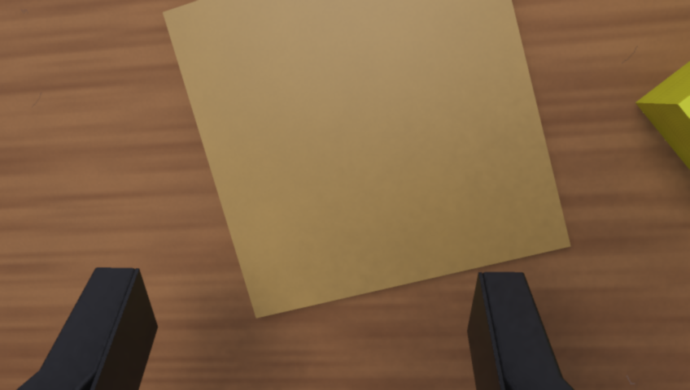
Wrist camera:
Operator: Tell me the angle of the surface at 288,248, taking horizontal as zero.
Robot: Approx. 0 deg.
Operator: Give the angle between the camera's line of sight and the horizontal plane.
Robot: Approx. 78 deg.
